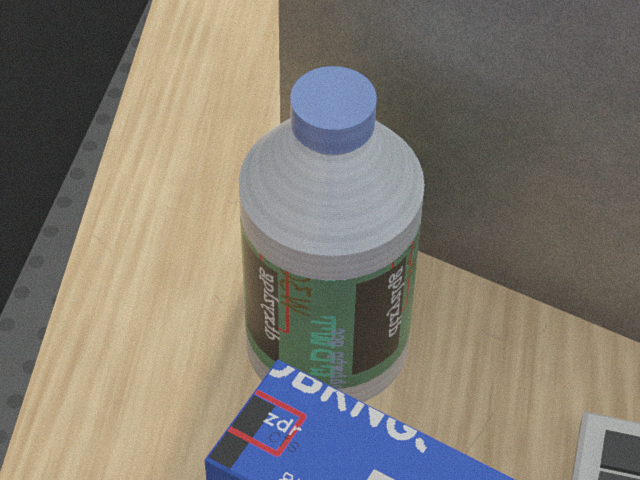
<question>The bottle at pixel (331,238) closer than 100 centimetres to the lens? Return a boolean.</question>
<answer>True</answer>
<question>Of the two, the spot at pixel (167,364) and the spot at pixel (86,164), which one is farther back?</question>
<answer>The spot at pixel (86,164)</answer>
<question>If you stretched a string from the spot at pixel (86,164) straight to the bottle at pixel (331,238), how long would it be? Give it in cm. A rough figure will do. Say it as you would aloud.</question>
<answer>One hundred five centimetres</answer>
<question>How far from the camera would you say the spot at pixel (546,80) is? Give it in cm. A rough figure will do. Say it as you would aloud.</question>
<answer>Fifty-seven centimetres</answer>
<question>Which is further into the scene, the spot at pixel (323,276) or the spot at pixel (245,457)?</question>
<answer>The spot at pixel (323,276)</answer>
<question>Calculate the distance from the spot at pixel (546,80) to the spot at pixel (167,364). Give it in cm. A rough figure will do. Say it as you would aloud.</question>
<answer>Twenty centimetres</answer>
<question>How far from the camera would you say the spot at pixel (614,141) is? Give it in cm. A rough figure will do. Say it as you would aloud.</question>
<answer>Fifty-eight centimetres</answer>
